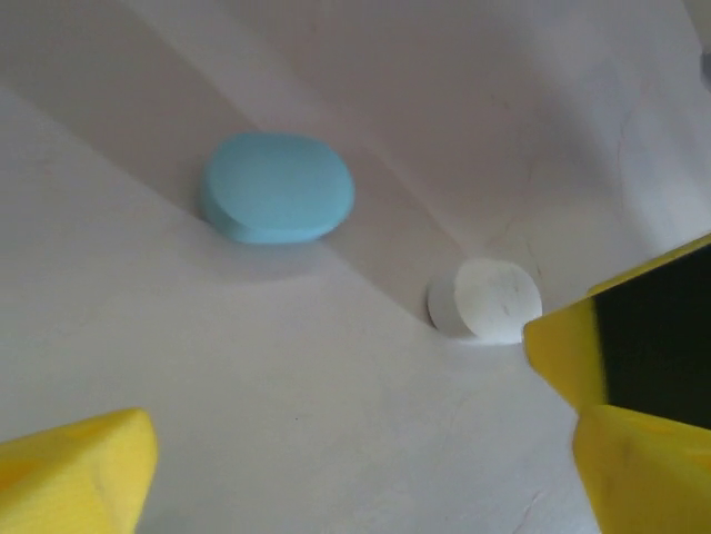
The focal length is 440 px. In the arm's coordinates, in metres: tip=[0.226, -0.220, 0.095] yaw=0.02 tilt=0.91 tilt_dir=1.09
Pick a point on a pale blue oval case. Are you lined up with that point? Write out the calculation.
Pale blue oval case: pixel (274, 188)
Where the gripper would land if lowered straight down: (247, 422)
Offset right in the picture ≈ -0.003 m
Offset up in the picture ≈ 0.082 m
Picture right, in the arm's axes = (cos(yaw), sin(yaw)) = (cos(0.02), sin(0.02)) = (1.000, 0.020)
Picture up, in the arm's axes = (-sin(yaw), cos(yaw)) = (-0.020, 1.000)
Move = offset right · picture right + offset up · picture up = -0.003 · (1.000, 0.020) + 0.082 · (-0.020, 1.000) = (-0.005, 0.082) m
Goal = tip + move = (0.226, -0.220) + (-0.005, 0.082) = (0.221, -0.138) m
Length of the move = √((-0.005)² + 0.082²) = 0.082 m
Lined up (within 0.02 m)? 0.082 ≥ 0.02, so no
